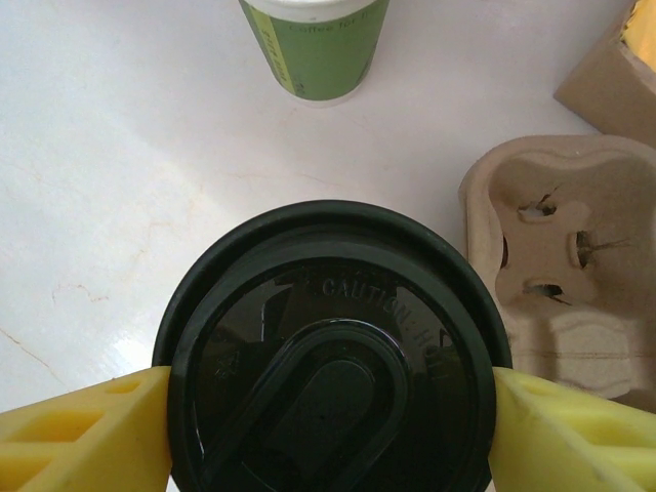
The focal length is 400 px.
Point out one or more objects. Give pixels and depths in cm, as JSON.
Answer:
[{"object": "carrier", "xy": [564, 267], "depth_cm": 22.9}, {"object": "black lid", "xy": [328, 359], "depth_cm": 8.4}]

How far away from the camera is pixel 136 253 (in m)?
0.254

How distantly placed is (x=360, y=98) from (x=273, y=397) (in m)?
0.224

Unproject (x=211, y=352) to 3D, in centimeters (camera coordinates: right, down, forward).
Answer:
(-2.5, 2.3, 8.7)

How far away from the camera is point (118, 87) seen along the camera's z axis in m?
0.272

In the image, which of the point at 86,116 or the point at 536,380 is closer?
the point at 536,380

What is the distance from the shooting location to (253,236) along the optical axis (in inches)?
3.78

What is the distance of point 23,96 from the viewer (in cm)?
27.4

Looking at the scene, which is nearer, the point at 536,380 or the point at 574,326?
the point at 536,380

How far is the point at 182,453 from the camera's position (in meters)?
0.082

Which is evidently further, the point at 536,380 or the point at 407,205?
the point at 407,205

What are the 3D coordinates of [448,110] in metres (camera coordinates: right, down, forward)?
(0.080, -0.088, 0.261)

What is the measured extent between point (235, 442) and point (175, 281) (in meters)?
0.185

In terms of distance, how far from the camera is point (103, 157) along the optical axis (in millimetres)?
265

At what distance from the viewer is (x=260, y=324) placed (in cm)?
8.7

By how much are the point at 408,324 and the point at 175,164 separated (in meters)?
0.222

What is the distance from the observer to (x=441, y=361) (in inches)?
3.34

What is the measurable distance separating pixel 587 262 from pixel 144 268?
0.866 ft
